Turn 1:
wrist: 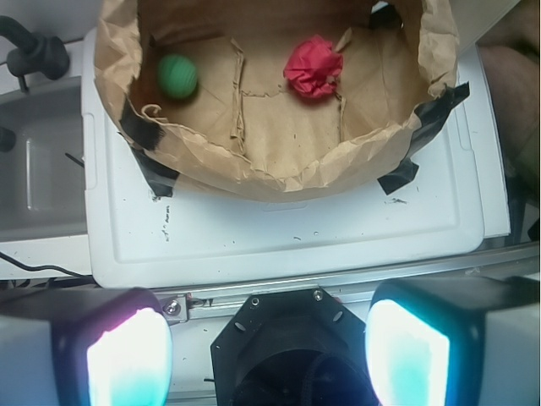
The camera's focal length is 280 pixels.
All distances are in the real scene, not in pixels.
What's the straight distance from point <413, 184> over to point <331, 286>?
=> 0.136 m
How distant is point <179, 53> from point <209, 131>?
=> 0.092 m
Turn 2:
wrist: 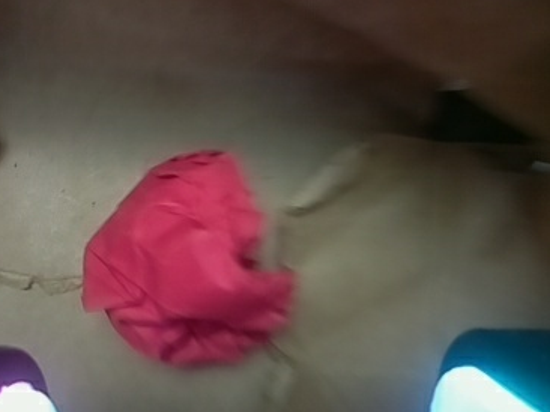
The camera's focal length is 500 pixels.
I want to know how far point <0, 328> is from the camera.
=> 0.136 m
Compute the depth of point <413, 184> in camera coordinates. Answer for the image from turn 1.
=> 0.285 m
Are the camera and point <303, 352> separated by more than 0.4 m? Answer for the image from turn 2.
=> nope
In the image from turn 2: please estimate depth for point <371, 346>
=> 0.153 m
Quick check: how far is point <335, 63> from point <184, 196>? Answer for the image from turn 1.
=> 0.195 m
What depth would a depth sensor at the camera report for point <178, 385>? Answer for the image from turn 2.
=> 0.142 m
